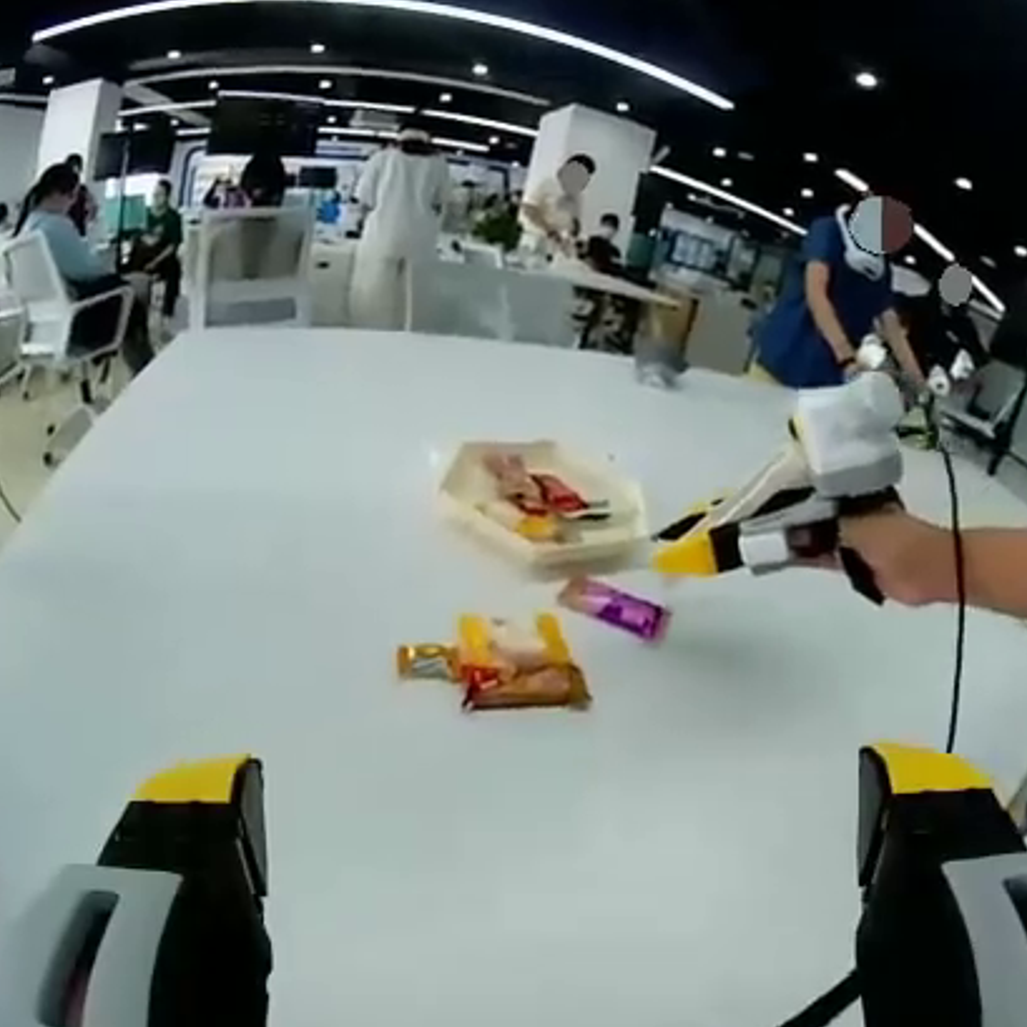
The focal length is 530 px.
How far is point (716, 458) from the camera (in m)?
0.794
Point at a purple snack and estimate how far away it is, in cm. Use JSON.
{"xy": [634, 616], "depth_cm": 41.1}
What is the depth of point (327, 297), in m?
2.179
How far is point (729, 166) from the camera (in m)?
4.926
